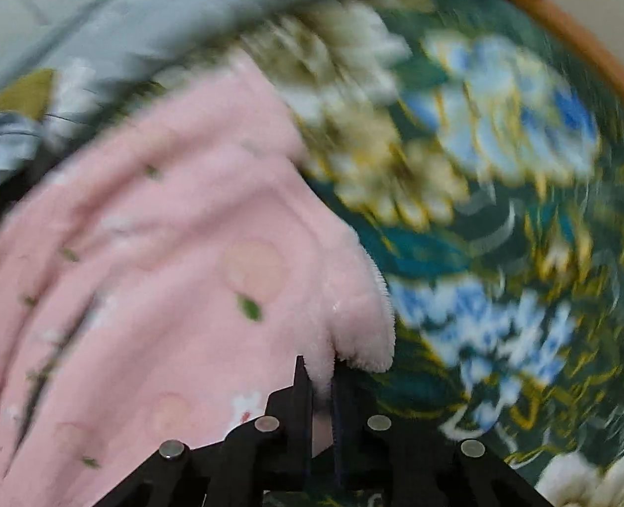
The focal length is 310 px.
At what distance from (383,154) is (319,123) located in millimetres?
59

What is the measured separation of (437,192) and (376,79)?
0.408 ft

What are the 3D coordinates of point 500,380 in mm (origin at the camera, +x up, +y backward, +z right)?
(-76, -151, 118)

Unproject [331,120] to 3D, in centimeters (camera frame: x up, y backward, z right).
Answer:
(10.8, -22.9, 1.5)

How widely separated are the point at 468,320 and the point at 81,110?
47.5cm

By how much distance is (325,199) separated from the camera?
20.9 centimetres

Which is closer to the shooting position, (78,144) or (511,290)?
(511,290)

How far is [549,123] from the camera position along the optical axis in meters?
0.193

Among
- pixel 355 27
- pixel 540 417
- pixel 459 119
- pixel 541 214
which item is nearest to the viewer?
pixel 540 417

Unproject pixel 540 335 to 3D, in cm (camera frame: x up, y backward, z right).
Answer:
(-4.8, -15.1, 14.8)

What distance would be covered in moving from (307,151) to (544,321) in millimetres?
208

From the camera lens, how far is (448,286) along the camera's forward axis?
17.5cm

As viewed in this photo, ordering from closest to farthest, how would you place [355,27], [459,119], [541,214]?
[541,214] < [459,119] < [355,27]

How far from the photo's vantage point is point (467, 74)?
223 mm

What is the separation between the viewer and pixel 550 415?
13.4 cm

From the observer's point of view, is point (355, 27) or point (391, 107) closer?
point (391, 107)

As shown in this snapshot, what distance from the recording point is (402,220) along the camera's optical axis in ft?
0.636

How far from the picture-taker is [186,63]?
0.989ft

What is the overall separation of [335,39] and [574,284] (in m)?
0.312

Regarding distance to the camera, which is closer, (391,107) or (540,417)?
(540,417)

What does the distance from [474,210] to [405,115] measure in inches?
3.73

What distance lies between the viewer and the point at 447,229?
0.611 ft

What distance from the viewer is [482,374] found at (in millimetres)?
155
